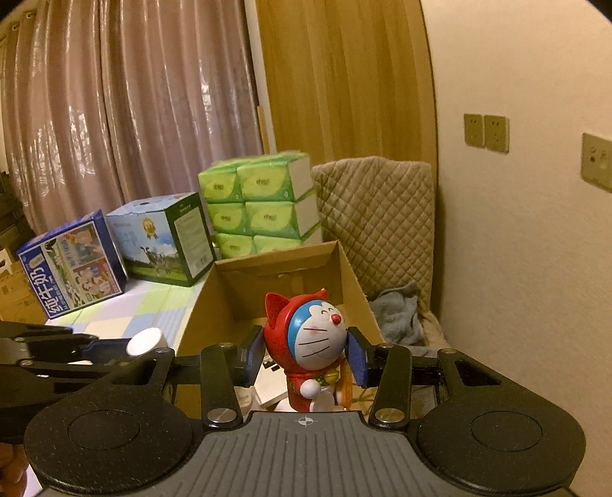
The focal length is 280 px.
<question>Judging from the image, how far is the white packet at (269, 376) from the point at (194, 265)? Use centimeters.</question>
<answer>~39 centimeters</answer>
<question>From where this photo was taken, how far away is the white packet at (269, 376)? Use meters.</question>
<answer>~0.38 meters</answer>
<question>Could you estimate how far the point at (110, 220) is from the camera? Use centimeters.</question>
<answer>~64 centimeters</answer>
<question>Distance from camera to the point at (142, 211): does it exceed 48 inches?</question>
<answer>no</answer>
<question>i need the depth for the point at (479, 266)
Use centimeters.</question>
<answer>~72 centimeters</answer>
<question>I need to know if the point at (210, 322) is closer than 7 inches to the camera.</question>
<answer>no</answer>
